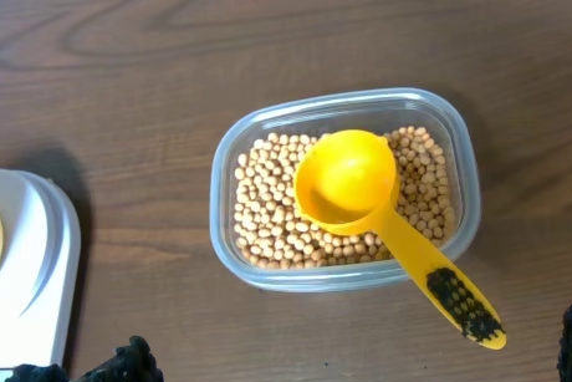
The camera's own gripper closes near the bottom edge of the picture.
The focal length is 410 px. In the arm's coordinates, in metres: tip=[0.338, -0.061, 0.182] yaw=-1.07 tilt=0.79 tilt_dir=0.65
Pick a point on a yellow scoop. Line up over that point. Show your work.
Yellow scoop: at (346, 186)
Going straight down, the gripper lands at: (385, 370)
Offset right in the picture ≈ -0.019 m
Offset up in the picture ≈ 0.114 m
Picture right, in the arm's axes = (cos(yaw), sin(yaw)) = (cos(-1.07), sin(-1.07)) = (0.480, -0.877)
Picture up, in the arm's axes = (-sin(yaw), cos(yaw)) = (0.877, 0.480)
Move = offset right · picture right + offset up · picture up = -0.019 · (0.480, -0.877) + 0.114 · (0.877, 0.480) = (0.091, 0.071) m
New position = tip + move = (0.338, -0.061) + (0.091, 0.071) = (0.429, 0.010) m
Distance to move = √(0.091² + 0.071²) = 0.115 m
Lined up already (within 0.02 m)? 0.115 ≥ 0.02, so no
